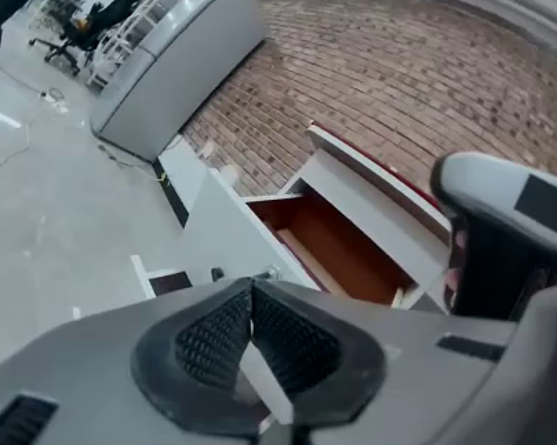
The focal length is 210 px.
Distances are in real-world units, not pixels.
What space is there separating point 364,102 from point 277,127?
1.666 ft

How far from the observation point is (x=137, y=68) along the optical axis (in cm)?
87.0

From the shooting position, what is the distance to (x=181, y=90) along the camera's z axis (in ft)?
3.77

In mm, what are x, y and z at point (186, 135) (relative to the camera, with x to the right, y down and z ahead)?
(-715, -666, 1418)

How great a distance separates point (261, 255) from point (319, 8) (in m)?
2.02

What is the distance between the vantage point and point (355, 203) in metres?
0.39

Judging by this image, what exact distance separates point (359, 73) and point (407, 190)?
1.09 m

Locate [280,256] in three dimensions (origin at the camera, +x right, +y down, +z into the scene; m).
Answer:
(0.002, 0.032, 0.193)

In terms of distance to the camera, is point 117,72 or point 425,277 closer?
point 425,277

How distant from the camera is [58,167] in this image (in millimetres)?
591

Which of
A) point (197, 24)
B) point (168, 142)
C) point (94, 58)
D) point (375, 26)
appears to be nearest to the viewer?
point (197, 24)

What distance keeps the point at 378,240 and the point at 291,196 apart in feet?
0.63

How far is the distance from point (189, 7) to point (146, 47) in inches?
15.87

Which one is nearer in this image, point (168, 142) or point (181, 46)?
point (181, 46)

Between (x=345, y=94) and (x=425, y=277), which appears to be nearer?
(x=425, y=277)

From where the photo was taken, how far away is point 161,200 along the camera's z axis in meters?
1.21

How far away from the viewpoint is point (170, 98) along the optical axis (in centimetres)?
114.0

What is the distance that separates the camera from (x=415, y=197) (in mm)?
294

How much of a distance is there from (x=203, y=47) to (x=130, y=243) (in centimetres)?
130.0

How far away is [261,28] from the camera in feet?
3.73

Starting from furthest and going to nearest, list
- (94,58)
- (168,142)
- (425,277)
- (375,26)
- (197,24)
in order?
(94,58), (168,142), (375,26), (197,24), (425,277)

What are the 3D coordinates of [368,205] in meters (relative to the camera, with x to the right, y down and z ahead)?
(0.167, -0.026, 0.376)

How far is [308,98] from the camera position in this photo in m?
1.09
